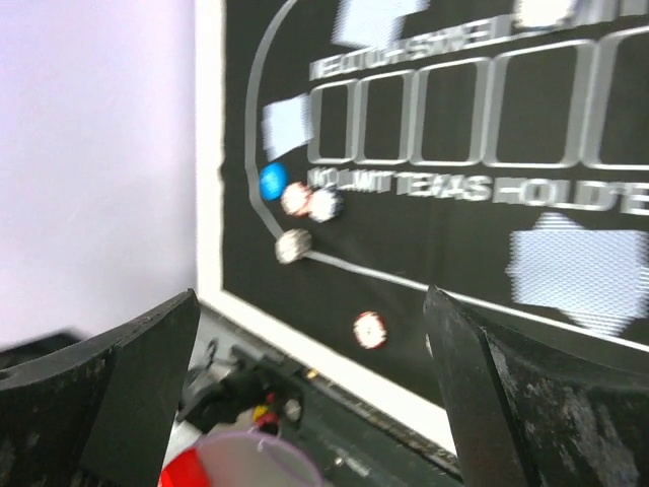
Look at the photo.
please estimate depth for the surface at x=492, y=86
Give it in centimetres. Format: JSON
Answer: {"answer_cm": 34.4}
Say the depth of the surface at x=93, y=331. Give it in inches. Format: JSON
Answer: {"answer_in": 29.1}
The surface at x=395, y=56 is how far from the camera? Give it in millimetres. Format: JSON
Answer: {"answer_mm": 414}
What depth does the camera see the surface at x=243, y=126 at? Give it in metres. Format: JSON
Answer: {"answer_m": 0.637}
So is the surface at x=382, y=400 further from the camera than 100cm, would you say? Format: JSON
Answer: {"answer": false}
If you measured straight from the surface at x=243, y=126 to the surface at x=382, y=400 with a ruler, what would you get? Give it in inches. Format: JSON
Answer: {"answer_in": 17.9}
